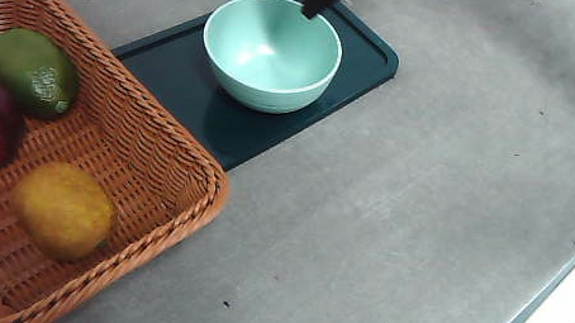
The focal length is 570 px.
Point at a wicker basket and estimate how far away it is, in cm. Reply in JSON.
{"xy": [146, 147], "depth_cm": 44.6}
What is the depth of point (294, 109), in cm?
52.6
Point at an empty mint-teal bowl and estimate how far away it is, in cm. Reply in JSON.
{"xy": [272, 53], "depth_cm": 57.1}
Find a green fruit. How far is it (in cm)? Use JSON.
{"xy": [34, 71], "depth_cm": 43.4}
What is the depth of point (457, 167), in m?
0.550
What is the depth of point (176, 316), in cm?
41.7
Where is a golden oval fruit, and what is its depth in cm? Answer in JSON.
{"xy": [63, 210], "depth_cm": 38.5}
